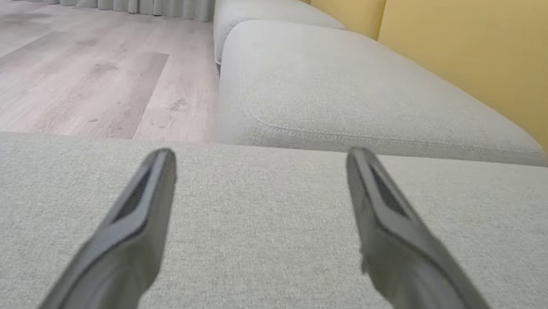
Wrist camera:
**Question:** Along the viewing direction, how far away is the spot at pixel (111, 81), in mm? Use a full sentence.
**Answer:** The depth of the spot at pixel (111, 81) is 1796 mm.

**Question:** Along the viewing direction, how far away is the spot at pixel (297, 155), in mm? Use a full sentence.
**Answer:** The depth of the spot at pixel (297, 155) is 492 mm.

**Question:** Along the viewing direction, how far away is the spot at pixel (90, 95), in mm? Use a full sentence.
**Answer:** The depth of the spot at pixel (90, 95) is 1604 mm.

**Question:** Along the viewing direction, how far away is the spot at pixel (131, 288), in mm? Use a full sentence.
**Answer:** The depth of the spot at pixel (131, 288) is 77 mm.

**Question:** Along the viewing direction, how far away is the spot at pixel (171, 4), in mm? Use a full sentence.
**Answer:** The depth of the spot at pixel (171, 4) is 3524 mm.

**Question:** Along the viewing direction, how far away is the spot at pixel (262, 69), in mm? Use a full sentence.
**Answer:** The depth of the spot at pixel (262, 69) is 900 mm.

